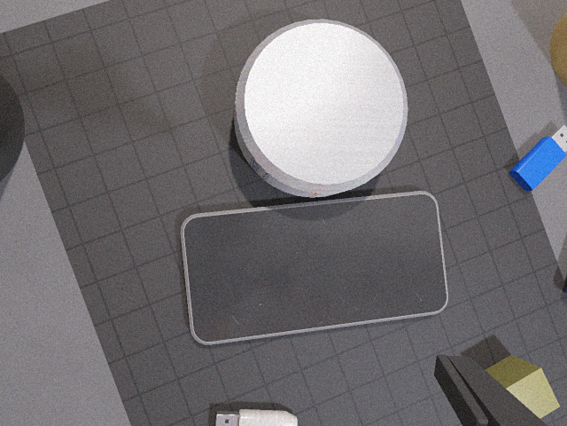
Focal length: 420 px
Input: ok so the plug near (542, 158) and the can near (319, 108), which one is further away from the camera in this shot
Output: plug
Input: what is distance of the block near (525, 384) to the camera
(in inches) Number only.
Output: 8.8
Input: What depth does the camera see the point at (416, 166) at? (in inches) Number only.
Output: 9.6
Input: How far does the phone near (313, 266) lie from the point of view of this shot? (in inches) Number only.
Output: 8.9
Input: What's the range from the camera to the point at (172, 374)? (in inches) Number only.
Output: 8.7
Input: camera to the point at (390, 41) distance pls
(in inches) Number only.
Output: 9.6
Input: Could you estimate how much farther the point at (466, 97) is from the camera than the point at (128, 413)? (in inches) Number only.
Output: 1.3
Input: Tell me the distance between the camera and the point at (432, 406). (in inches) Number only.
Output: 9.5
